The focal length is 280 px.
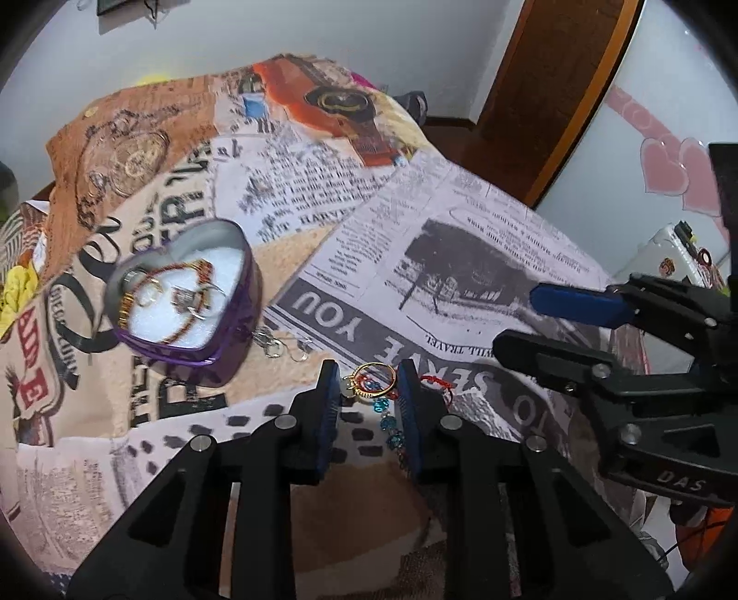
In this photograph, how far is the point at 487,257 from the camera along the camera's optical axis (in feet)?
0.671

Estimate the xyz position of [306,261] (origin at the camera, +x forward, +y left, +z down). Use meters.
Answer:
(0.187, 0.042, -0.024)

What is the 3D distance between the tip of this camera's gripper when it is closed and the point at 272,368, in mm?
52

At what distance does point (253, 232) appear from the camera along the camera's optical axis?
7.81 inches

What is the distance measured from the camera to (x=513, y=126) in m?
1.498

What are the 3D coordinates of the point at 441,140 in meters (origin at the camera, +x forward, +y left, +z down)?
(1.641, -0.477, -1.048)

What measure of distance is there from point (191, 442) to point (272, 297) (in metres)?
0.115

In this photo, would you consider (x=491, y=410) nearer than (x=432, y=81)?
Yes

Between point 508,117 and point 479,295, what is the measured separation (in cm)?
200.9

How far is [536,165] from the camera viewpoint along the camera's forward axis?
1460 mm

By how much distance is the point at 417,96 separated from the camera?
1253mm

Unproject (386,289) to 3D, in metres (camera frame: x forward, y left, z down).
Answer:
(0.177, -0.010, -0.005)

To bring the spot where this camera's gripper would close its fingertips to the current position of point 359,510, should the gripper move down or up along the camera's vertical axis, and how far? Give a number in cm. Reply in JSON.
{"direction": "down", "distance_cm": 5.2}

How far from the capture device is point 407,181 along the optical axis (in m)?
0.259

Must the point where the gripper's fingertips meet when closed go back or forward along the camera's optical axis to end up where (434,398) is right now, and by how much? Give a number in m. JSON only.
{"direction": "back", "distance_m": 0.038}

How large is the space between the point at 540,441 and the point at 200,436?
0.099m

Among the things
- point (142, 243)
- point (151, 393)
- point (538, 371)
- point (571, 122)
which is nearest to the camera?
point (538, 371)

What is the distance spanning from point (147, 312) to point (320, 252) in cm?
12.2

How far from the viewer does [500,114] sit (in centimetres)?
154.3

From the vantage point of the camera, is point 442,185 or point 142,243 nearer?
point 142,243

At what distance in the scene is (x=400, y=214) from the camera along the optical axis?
0.743 feet

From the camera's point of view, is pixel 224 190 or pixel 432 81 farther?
pixel 432 81

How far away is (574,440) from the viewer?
0.411 feet

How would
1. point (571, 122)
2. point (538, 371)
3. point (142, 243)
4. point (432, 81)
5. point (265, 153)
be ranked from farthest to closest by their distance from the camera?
point (432, 81)
point (571, 122)
point (265, 153)
point (142, 243)
point (538, 371)

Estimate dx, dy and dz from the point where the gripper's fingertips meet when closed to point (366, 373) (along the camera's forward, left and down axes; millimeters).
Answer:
(13, 1, 5)

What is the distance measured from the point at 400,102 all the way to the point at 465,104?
0.803 metres

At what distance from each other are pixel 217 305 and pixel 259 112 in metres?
0.467
